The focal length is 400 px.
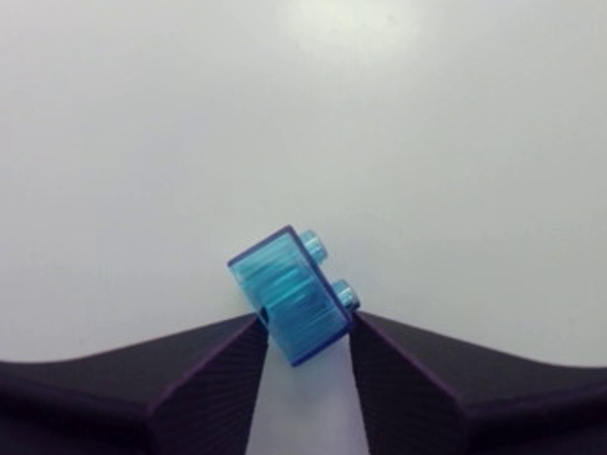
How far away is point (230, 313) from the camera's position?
5.20 inches

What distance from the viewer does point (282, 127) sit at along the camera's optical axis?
0.448 ft

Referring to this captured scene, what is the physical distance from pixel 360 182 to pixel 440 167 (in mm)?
28

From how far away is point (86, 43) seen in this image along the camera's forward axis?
0.495 feet

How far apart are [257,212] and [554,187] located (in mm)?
106

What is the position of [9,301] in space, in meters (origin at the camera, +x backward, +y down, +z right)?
(-0.142, 0.034, -0.130)

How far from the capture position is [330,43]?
5.44 inches

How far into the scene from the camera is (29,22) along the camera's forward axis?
0.158 m

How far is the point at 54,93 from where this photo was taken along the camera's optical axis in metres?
0.150

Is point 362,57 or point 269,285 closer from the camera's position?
point 269,285

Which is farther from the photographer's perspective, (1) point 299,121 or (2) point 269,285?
(1) point 299,121

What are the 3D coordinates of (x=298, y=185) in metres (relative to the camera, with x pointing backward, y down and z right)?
(-0.134, -0.014, -0.002)

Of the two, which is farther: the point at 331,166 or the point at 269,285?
the point at 331,166

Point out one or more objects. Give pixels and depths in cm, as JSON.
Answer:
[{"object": "blue brick", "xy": [285, 294], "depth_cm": 10.4}]

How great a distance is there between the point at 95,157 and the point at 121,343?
0.073 metres

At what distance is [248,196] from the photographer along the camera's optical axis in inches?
5.33

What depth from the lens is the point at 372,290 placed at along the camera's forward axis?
12.8 cm
